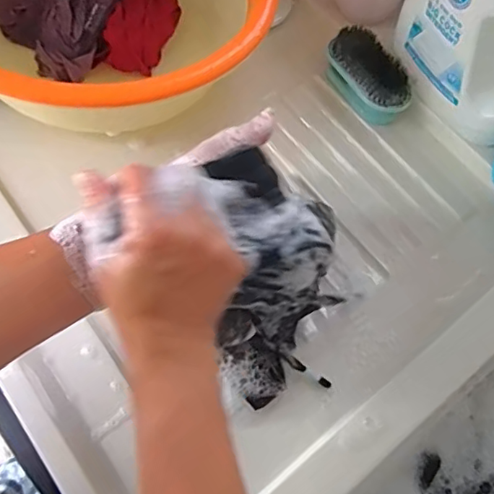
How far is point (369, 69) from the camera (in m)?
0.59
